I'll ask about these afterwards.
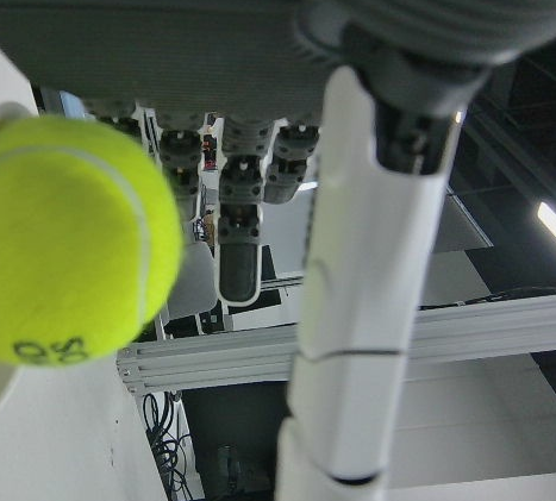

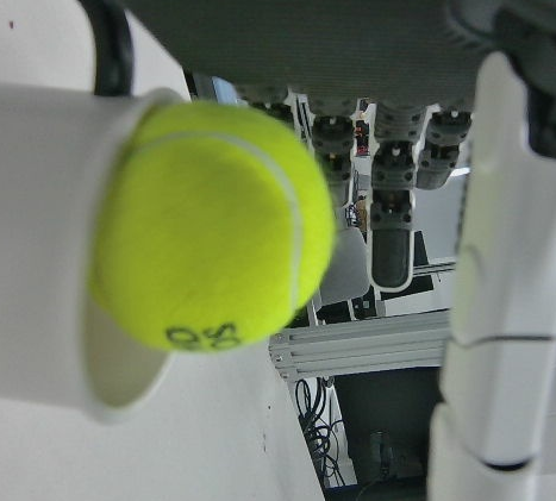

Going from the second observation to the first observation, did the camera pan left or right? right
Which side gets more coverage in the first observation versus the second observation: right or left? right
